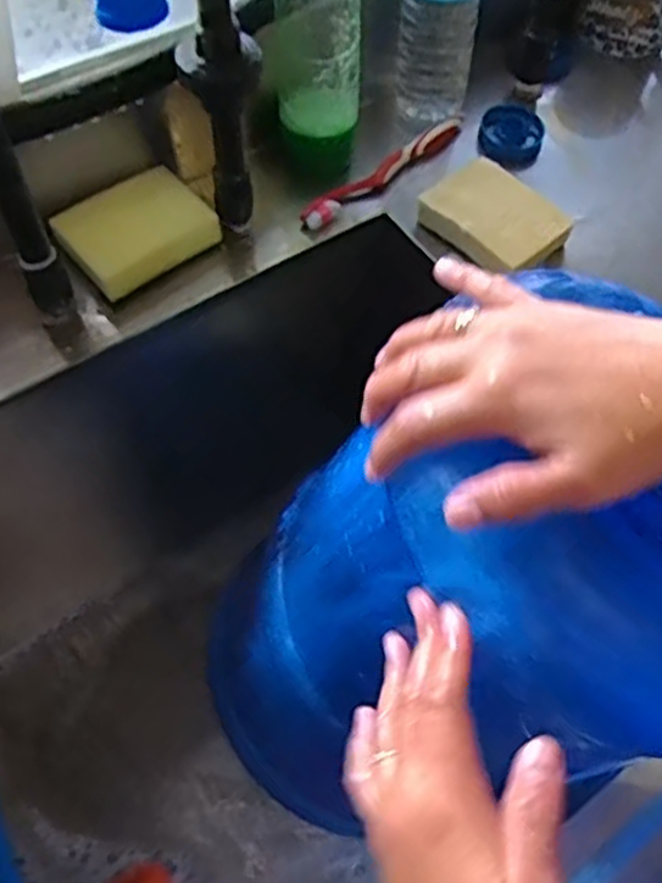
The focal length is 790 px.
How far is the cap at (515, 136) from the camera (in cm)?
69.4
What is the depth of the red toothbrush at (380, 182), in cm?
65.4
